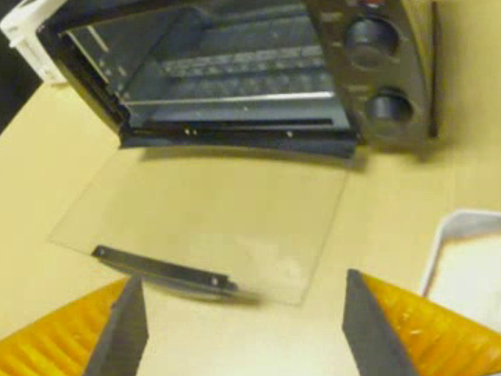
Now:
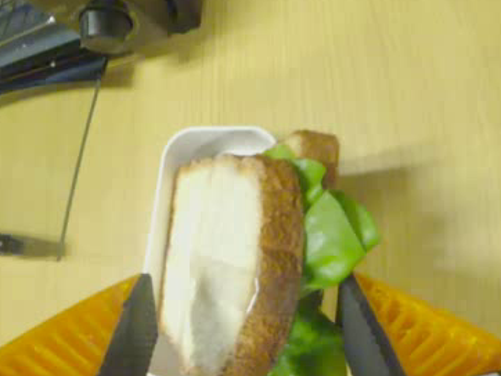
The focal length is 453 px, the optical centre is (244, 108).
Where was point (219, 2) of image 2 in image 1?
[455, 119]
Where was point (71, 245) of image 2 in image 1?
[273, 298]
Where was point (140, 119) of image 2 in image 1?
[374, 202]
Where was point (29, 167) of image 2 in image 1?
[229, 221]
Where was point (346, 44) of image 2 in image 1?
out of view
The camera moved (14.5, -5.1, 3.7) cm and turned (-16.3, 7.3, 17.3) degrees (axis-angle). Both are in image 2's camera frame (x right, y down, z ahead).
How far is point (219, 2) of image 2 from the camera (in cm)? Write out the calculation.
Match in image 1: (455, 119)
Lens distortion: too large to triangulate
Depth by eye ≈ 35.5 cm
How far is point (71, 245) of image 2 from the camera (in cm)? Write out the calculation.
Match in image 1: (273, 298)
Lens distortion: too large to triangulate
Depth by eye ≈ 30.7 cm
